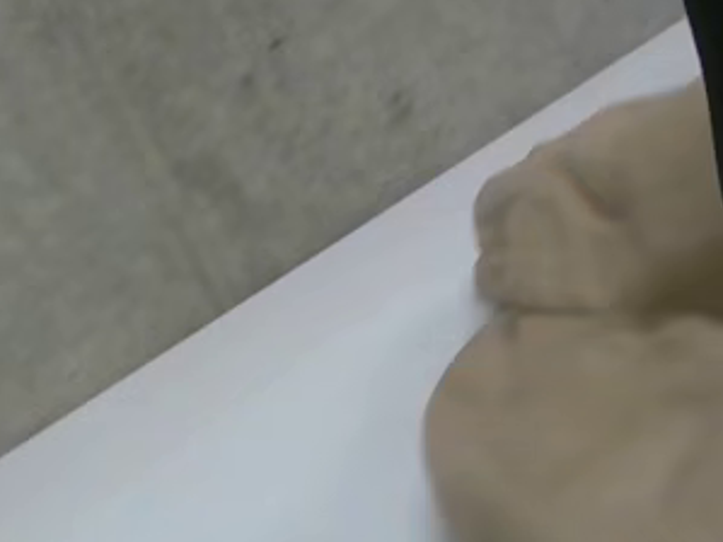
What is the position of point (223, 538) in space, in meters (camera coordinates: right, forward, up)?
(-0.066, 0.460, -0.126)

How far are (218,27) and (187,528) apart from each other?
0.406 m

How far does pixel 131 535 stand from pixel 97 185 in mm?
296

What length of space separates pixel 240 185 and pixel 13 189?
0.578 ft

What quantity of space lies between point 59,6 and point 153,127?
11.4cm

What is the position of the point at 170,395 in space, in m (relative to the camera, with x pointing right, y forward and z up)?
(-0.131, 0.651, -0.084)

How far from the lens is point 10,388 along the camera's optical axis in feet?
2.269

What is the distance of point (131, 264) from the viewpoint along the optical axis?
2.369 feet

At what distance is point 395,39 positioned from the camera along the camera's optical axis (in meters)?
0.803

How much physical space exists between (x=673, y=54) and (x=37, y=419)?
616 millimetres

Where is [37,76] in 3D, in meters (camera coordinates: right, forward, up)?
(-0.238, 0.673, 0.142)

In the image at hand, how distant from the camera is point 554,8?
2.865ft

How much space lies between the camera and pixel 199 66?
2.387 feet

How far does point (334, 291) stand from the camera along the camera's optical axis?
69.3 centimetres

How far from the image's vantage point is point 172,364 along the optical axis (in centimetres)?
71.0

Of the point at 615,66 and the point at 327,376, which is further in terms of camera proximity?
the point at 615,66

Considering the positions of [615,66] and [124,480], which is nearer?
[124,480]

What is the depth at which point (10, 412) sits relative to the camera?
2.276 ft

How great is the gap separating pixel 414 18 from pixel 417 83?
56mm

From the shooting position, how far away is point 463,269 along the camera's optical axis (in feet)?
2.021
